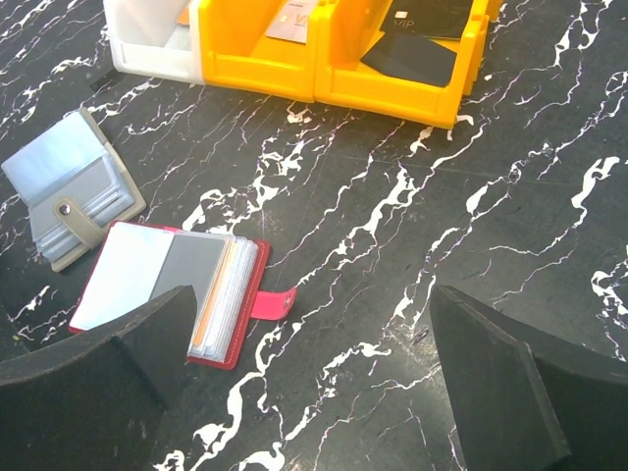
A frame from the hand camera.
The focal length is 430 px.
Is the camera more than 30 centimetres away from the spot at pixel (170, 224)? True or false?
true

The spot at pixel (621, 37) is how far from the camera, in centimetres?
35.4 centimetres from the camera.

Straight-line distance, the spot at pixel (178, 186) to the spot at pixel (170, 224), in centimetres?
Estimated: 3.9 centimetres.

